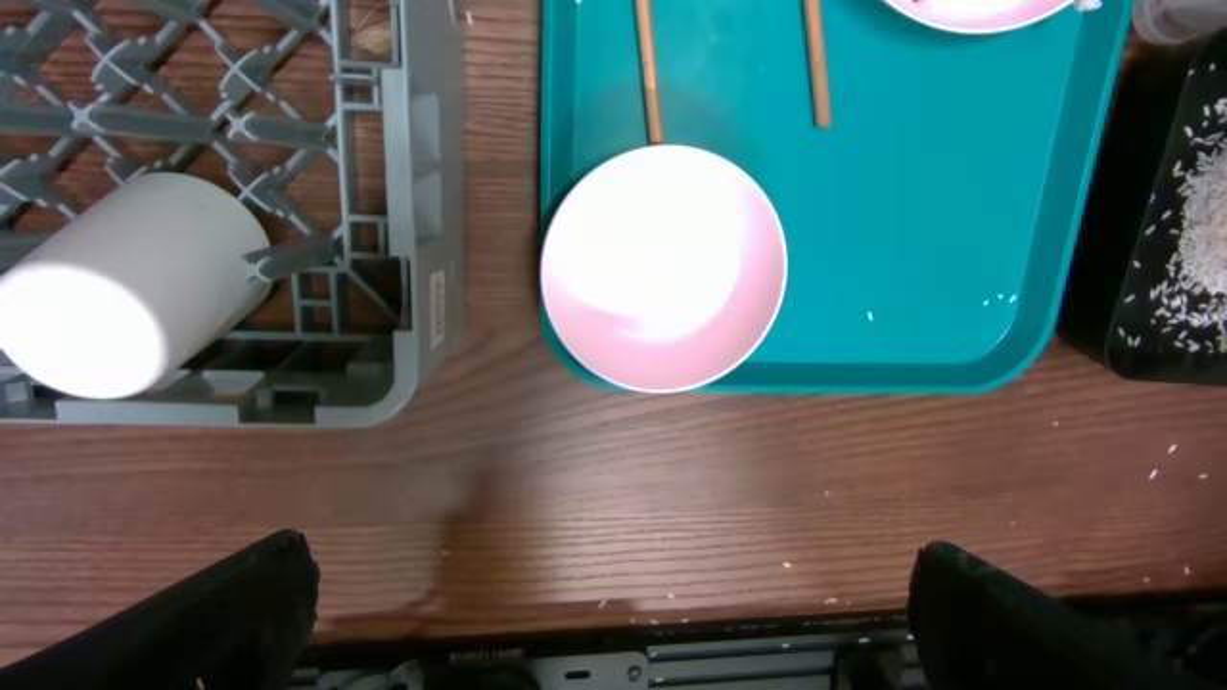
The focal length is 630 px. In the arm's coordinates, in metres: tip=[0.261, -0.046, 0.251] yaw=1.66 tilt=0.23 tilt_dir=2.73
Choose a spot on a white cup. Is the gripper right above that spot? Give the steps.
White cup: at (125, 288)
Where the gripper would land: (564, 304)
Error right in the picture ~ -0.156 m
Error up in the picture ~ 0.019 m
Picture right, in the arm's axes = (cos(yaw), sin(yaw)) = (cos(1.66), sin(1.66)) = (-0.089, 0.996)
Picture up, in the arm's axes = (-sin(yaw), cos(yaw)) = (-0.996, -0.089)
Move = error right * picture right + error up * picture up = -0.156 * (-0.089, 0.996) + 0.019 * (-0.996, -0.089) = (-0.005, -0.157) m
Target = tip + move = (0.261, -0.046) + (-0.005, -0.157) = (0.256, -0.203) m
Distance to move = sqrt((-0.005)**2 + (-0.157)**2) = 0.157 m
Lined up (within 0.02 m)? 0.157 >= 0.02, so no
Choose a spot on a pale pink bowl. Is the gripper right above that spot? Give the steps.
Pale pink bowl: at (664, 269)
Where the gripper would land: (564, 304)
Error right in the picture ~ 0.054 m
Error up in the picture ~ 0.012 m
Picture right, in the arm's axes = (cos(yaw), sin(yaw)) = (cos(1.66), sin(1.66)) = (-0.089, 0.996)
Picture up, in the arm's axes = (-sin(yaw), cos(yaw)) = (-0.996, -0.089)
Move = error right * picture right + error up * picture up = 0.054 * (-0.089, 0.996) + 0.012 * (-0.996, -0.089) = (-0.017, 0.053) m
Target = tip + move = (0.261, -0.046) + (-0.017, 0.053) = (0.244, 0.007) m
Distance to move = sqrt((-0.017)**2 + 0.053**2) = 0.056 m
Lined up (within 0.02 m)? 0.056 >= 0.02, so no
